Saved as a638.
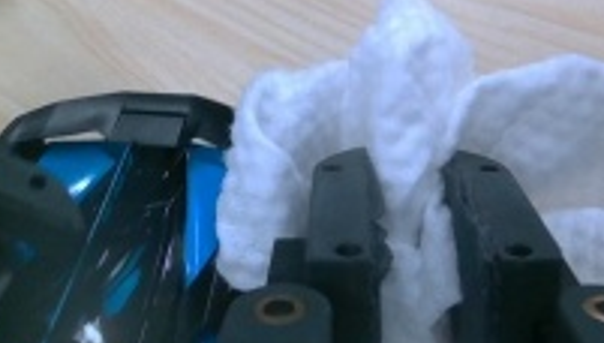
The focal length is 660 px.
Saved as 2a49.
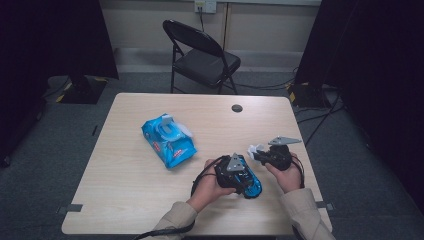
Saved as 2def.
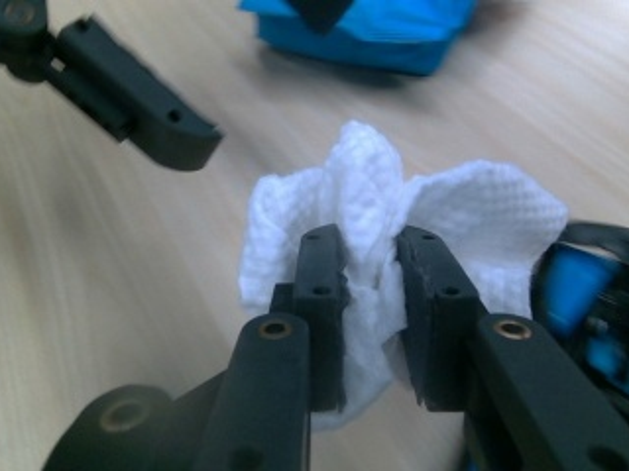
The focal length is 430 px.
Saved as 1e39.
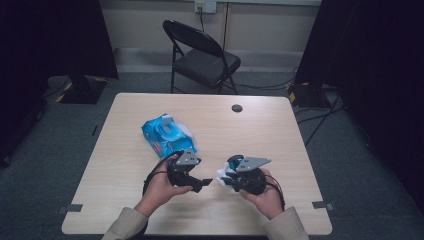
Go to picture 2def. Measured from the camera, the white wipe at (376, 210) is 8.8 cm away.
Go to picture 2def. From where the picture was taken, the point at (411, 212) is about 9.1 cm away.
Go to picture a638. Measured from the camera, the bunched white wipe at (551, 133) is 8.5 cm away.
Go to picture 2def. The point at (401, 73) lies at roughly 24.5 cm from the camera.
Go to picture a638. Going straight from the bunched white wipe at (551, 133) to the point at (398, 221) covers 2.4 cm.
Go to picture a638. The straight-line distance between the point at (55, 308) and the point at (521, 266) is 10.1 cm.
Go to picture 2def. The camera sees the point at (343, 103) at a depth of 23.8 cm.
